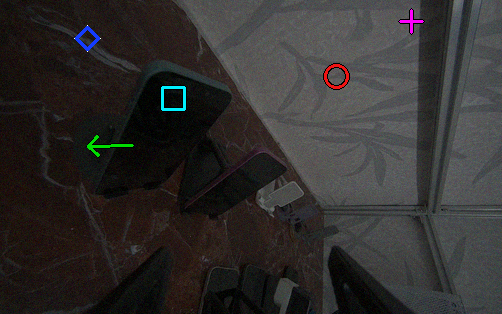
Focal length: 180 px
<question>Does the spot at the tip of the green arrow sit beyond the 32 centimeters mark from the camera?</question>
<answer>No.</answer>
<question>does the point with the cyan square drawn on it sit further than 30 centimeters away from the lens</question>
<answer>No.</answer>
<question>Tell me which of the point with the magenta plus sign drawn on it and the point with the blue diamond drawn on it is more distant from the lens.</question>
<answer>point with the magenta plus sign drawn on it</answer>
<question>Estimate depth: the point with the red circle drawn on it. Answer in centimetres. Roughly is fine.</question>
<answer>40</answer>
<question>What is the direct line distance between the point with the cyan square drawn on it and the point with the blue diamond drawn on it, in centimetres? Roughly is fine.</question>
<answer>19</answer>
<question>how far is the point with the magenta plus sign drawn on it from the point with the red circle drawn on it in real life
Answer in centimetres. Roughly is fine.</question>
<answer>14</answer>
